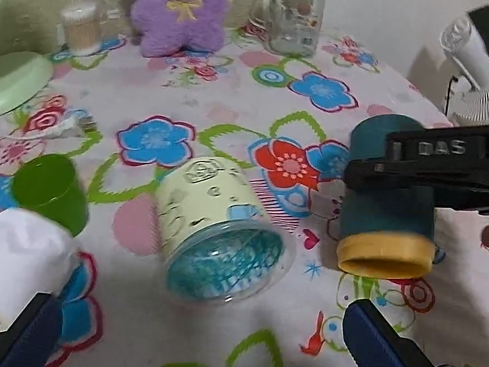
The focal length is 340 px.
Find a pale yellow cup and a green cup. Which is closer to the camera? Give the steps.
Pale yellow cup: at (219, 225), depth ≈ 16.3 cm
Green cup: at (52, 189), depth ≈ 22.4 cm
Comparison: 16.3 < 22.4
Closer: pale yellow cup
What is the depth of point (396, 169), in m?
0.15
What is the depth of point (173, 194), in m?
0.19
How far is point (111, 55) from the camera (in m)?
0.45
